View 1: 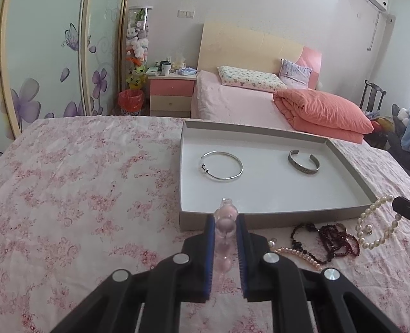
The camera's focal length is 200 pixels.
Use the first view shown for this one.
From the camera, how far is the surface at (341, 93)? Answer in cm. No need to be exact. 227
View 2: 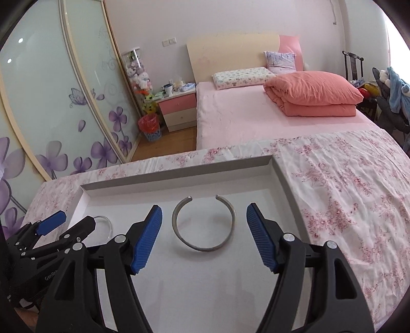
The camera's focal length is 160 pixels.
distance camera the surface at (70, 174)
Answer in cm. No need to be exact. 84
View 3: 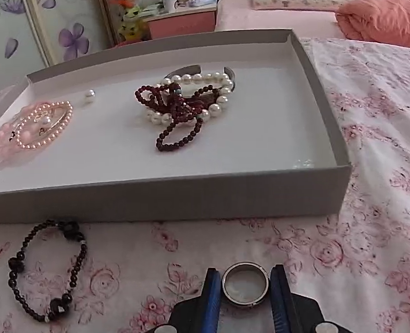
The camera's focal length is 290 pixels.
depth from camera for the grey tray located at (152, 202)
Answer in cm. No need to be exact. 14
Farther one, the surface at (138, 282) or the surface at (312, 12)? surface at (312, 12)
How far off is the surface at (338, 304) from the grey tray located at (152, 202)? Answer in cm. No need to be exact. 10
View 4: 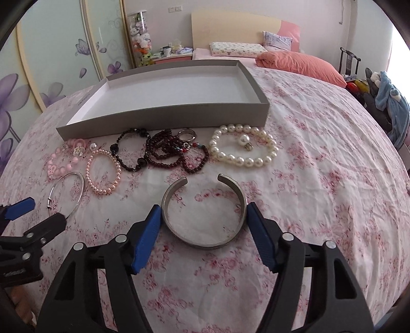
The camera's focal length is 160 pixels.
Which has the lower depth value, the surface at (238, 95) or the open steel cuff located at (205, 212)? open steel cuff located at (205, 212)
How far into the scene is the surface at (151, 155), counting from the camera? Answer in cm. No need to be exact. 17
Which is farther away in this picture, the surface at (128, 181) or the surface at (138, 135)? surface at (138, 135)
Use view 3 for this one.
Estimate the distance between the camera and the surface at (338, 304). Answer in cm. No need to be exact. 11
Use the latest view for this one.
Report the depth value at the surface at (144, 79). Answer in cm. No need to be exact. 31
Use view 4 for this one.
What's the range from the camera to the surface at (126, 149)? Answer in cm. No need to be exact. 17
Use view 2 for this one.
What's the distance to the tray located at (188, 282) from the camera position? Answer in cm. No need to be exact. 13
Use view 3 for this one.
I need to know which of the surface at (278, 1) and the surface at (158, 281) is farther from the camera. surface at (278, 1)
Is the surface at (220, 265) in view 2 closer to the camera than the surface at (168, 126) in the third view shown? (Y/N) Y
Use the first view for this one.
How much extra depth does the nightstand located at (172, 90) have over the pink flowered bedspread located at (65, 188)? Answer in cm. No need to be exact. 160
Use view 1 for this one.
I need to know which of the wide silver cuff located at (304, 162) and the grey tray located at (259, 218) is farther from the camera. wide silver cuff
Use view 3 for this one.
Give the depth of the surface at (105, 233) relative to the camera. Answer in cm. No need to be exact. 16
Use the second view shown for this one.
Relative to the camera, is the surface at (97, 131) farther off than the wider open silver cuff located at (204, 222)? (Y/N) Y
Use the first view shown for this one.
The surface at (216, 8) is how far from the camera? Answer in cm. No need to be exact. 161
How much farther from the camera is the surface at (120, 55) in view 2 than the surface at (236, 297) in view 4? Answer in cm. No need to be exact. 138
